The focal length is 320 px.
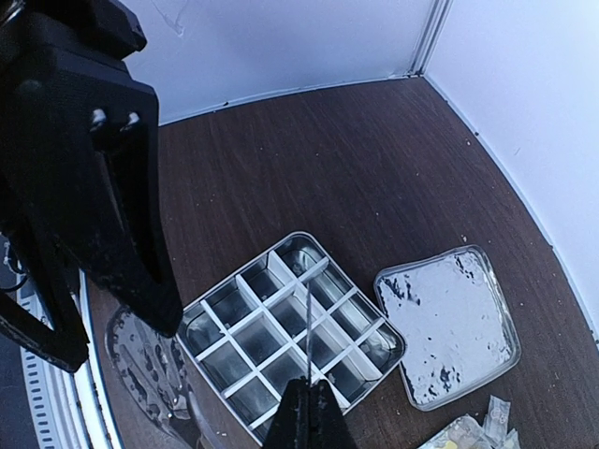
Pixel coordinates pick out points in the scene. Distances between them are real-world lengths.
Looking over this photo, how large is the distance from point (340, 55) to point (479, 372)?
0.596 meters

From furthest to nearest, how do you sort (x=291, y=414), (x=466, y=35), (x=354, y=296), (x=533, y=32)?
(x=466, y=35), (x=533, y=32), (x=354, y=296), (x=291, y=414)

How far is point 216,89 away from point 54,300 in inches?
21.04

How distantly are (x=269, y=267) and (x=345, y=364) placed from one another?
0.140 metres

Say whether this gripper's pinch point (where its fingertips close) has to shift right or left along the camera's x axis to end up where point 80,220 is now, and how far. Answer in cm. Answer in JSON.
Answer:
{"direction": "left", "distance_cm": 4.9}

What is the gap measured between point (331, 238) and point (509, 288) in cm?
28.2

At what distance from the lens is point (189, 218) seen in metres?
0.408

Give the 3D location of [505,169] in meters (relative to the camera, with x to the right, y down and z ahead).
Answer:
(0.394, -0.102, 0.530)

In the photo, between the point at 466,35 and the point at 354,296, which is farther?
the point at 466,35

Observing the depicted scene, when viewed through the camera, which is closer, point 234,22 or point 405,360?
point 405,360

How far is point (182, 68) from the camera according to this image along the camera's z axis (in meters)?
0.464

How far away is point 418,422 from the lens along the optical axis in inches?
12.10

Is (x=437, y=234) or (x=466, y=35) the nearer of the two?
(x=437, y=234)

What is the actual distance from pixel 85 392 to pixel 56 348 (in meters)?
0.323

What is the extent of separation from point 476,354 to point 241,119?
50.1 cm

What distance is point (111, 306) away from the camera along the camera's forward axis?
34.0cm

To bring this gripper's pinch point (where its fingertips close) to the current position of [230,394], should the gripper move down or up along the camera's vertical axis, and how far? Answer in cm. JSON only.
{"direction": "down", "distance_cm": 10.9}

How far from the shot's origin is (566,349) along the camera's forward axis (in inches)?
13.98

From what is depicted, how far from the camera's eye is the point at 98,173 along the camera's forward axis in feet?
0.207

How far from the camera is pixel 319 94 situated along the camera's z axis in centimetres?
55.3

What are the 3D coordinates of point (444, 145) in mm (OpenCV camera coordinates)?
(251, -137, 522)

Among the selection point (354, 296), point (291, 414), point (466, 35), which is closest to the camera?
point (291, 414)

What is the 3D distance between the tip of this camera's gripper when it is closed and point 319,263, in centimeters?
25.0

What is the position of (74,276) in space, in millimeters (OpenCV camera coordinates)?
(-309, 73, 346)

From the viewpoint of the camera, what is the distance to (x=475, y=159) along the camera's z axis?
0.517m

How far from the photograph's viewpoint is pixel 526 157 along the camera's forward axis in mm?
479

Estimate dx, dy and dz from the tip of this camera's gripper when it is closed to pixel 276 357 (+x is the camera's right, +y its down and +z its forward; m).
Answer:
(-0.029, 0.080, 0.202)
